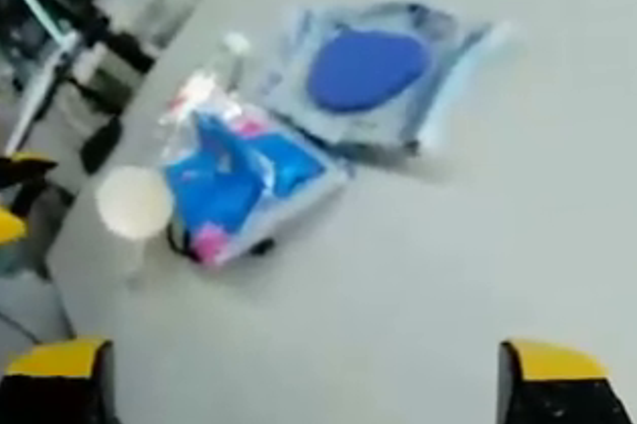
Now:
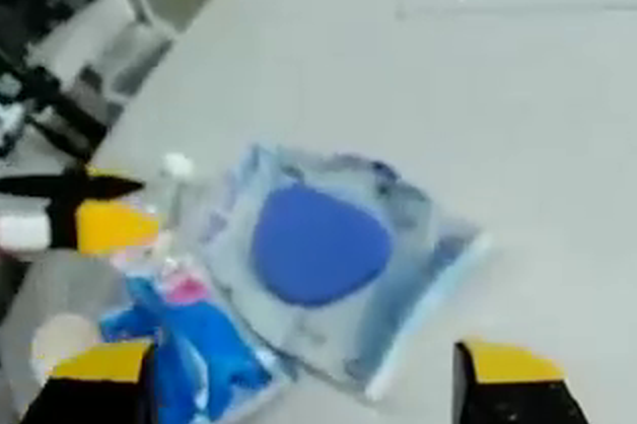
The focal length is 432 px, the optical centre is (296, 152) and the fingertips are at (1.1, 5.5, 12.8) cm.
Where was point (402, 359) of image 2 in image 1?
[444, 133]
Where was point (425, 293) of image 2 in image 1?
[456, 69]
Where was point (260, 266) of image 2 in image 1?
[315, 93]
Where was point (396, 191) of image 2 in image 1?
[428, 20]
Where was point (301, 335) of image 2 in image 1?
[356, 127]
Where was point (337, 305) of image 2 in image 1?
[384, 104]
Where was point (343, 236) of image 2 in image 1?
[385, 56]
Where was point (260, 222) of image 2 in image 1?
[313, 65]
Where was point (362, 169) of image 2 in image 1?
[399, 11]
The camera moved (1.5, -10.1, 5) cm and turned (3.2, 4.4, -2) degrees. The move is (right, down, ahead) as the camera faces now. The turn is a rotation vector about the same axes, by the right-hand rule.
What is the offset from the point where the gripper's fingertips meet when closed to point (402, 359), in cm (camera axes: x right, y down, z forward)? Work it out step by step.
In image 1: (444, 133)
Lens distortion: too large to triangulate
Depth by eye ~ 19.8 cm
Right of the camera ~ 5.4 cm
Down from the camera ~ 10.6 cm
Offset = (right, down, depth) - fingertips = (5.4, 10.6, 19.8) - (1.1, 5.5, 12.8) = (4.3, 5.1, 7.0) cm
Would closing now pinch that exact spot? no
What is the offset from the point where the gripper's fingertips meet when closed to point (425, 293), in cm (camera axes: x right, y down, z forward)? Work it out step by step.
In image 1: (456, 69)
Lens distortion: too large to triangulate
Depth by eye ~ 18.7 cm
Right of the camera ~ 6.0 cm
Down from the camera ~ 6.5 cm
Offset = (right, down, depth) - fingertips = (6.0, 6.5, 18.7) - (1.1, 5.5, 12.8) = (4.9, 1.0, 5.9) cm
Would closing now pinch that exact spot? no
